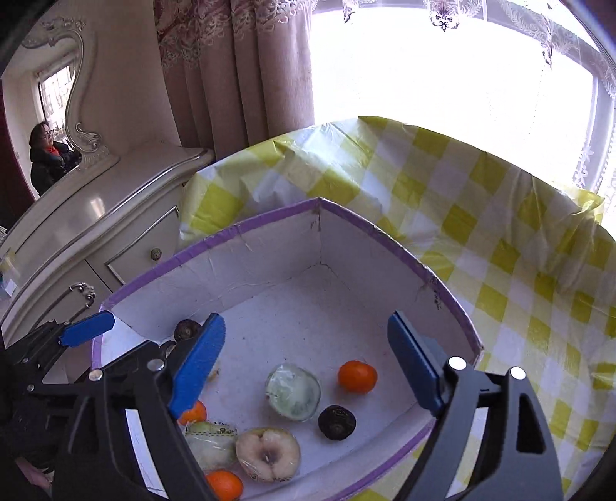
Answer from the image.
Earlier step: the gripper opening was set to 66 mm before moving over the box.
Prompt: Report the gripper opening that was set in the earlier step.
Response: 66 mm

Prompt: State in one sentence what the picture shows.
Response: A gripper's jaws are open above a white box containing orange, dark and pale round items in a room with a bright window.

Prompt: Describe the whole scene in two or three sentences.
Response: A black and blue gripper reaches over an open white box with purple edges that holds several round items, some orange, some dark and some pale. The box rests on a yellow and white checked covering. Behind it are a pale dresser with a mirror, a mauve curtain and a bright window.

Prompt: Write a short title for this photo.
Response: Gripper over a box of produce

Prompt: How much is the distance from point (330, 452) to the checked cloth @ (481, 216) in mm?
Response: 426

